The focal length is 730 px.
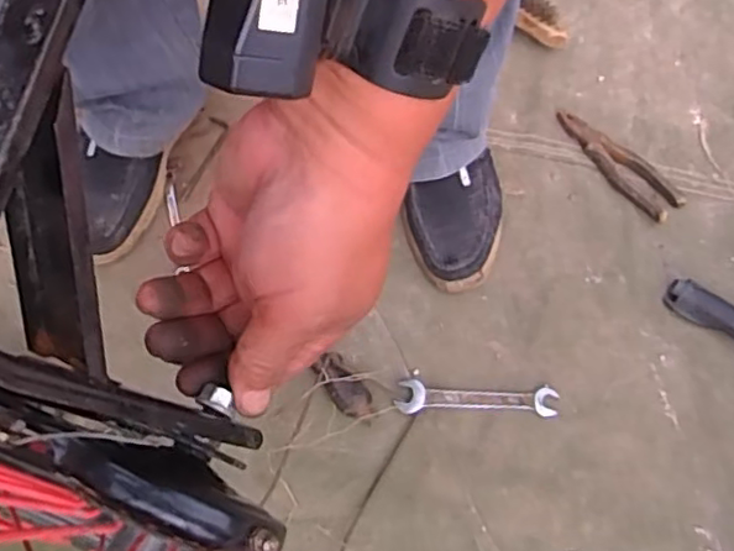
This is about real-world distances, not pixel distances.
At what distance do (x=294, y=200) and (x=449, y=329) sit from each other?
0.51m

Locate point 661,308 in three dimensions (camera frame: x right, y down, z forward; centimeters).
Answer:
(29.7, 3.3, 73.8)

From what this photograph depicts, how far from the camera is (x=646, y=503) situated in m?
0.67

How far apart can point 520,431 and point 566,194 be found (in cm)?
26.4

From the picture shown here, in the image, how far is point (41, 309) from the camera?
23.5cm

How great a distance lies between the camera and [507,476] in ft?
2.25

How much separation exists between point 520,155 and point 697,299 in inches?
9.51

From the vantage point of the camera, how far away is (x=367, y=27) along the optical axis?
24.6 centimetres

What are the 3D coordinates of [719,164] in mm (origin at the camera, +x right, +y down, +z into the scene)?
(387, -121, 804)

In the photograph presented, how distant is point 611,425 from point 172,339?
0.52 m

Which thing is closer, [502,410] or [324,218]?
[324,218]

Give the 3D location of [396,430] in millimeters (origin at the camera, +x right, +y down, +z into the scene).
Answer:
(28, 149, 704)

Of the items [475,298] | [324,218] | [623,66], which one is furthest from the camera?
[623,66]

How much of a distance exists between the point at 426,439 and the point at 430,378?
6.3 centimetres

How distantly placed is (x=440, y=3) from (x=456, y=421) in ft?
1.72

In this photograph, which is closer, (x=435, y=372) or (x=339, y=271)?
(x=339, y=271)

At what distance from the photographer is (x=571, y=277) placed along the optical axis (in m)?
0.76

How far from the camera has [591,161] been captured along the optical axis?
2.643ft

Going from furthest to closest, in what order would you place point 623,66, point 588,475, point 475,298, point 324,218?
point 623,66, point 475,298, point 588,475, point 324,218

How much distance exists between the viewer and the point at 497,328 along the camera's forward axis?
74.6 centimetres

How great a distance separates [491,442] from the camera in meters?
0.70

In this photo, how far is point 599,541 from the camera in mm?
657

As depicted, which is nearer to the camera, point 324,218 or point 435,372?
point 324,218
